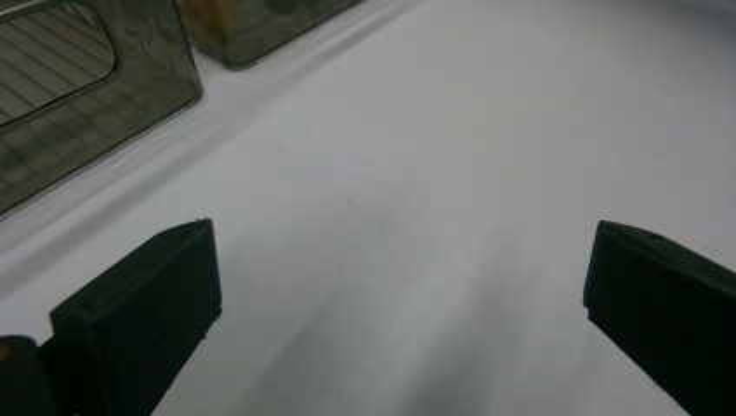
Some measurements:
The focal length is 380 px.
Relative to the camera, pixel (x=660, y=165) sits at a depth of 0.185 m.
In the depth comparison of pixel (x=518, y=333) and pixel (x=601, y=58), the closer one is pixel (x=518, y=333).
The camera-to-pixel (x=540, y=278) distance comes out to 0.143 m.
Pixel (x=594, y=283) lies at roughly 0.085 m from the camera.
